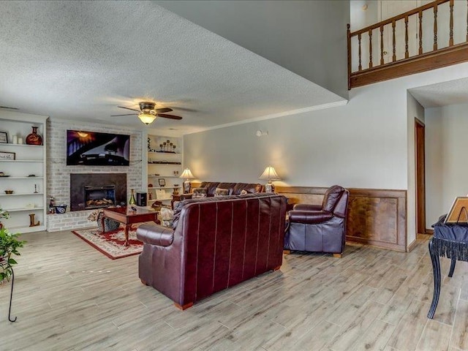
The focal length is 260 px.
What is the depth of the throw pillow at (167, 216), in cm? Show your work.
Opposite edges: (166, 207), (166, 226)
Real size ≈ 27.1 cm
Size in pixels = 226 − 207 = 19 px
Distance = focal length × real size / size in pixels = 260 × 27.1 / 19 = 370.8 cm
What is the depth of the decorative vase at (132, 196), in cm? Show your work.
Opposite edges: (130, 189), (132, 204)
Real size ≈ 31.7 cm
Size in pixels = √((132 − 130)² + (204 − 189)²) = 15 px
Distance = focal length × real size / size in pixels = 260 × 31.7 / 15 = 549.5 cm
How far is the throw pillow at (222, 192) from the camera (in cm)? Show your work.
Opposite edges: (214, 192), (228, 192)
Real size ≈ 34.1 cm
Size in pixels = 228 − 214 = 14 px
Distance = focal length × real size / size in pixels = 260 × 34.1 / 14 = 633.3 cm
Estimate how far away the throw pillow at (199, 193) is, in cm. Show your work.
Opposite edges: (192, 193), (206, 193)
Real size ≈ 38.2 cm
Size in pixels = 206 − 192 = 14 px
Distance = focal length × real size / size in pixels = 260 × 38.2 / 14 = 709.4 cm
